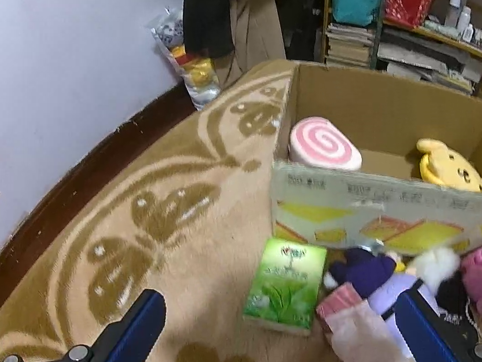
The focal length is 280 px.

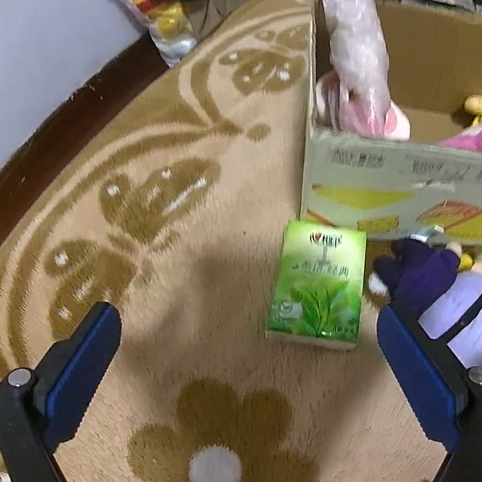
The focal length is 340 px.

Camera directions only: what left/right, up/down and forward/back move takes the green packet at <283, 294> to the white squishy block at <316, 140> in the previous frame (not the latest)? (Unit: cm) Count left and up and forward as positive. -3.2, 13.0, 5.3
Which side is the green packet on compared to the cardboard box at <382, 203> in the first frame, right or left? left
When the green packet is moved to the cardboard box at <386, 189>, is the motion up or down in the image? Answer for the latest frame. up
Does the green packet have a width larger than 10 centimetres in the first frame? Nope
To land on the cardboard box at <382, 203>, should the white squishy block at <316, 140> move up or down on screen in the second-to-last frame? down
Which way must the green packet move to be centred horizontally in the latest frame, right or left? left
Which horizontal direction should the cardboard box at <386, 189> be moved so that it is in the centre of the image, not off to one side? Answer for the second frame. left
